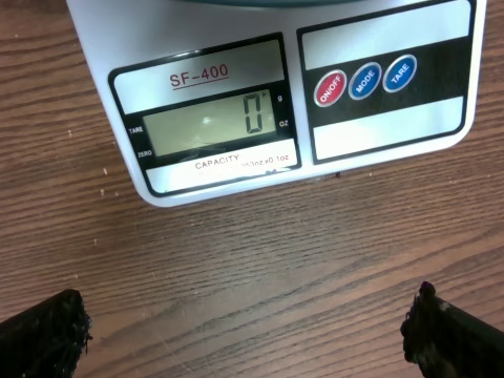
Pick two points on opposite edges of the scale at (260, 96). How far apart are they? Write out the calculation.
Actual size ≈ 15.4 cm
Endpoints: (103, 103), (475, 103)
Size in pixels = 475 - 103 = 372 px
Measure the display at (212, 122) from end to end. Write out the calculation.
Actual size ≈ 5.2 cm
Endpoints: (149, 137), (272, 109)
Size in pixels = sqrt((272 - 149)^2 + (137 - 109)^2) = 126 px
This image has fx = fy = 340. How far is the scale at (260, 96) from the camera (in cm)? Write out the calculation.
Depth = focal length * actual size / size in pixels = 340 * 15.4 / 372 = 14.1 cm
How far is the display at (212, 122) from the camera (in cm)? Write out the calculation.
Depth = focal length * actual size / size in pixels = 340 * 5.2 / 126 = 14.0 cm
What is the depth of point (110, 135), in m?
0.157
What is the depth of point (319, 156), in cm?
15.1
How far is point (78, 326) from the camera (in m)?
0.093
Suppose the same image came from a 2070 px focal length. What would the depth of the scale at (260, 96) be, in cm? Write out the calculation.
Depth = focal length * actual size / size in pixels = 2070 * 15.4 / 372 = 85.7 cm
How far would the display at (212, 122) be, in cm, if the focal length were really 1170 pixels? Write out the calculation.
Depth = focal length * actual size / size in pixels = 1170 * 5.2 / 126 = 48.3 cm
